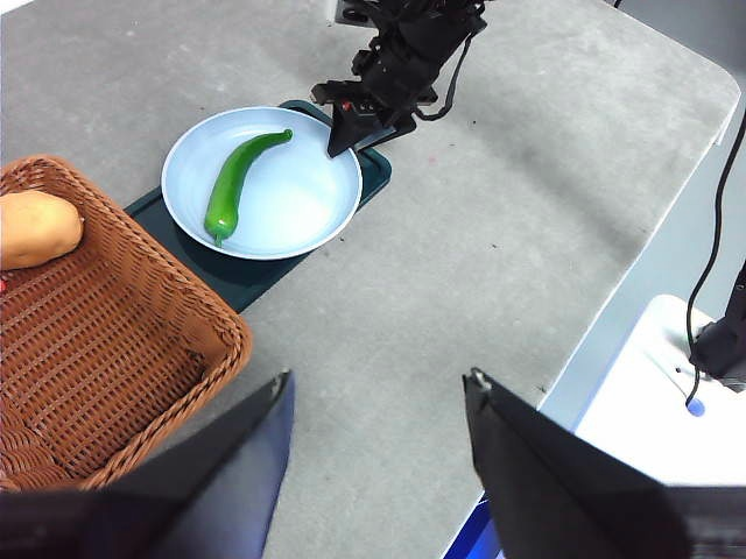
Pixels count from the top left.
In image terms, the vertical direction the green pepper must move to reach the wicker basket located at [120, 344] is down.
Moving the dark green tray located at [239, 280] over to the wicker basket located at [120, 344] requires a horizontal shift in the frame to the left.
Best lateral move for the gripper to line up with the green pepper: left.
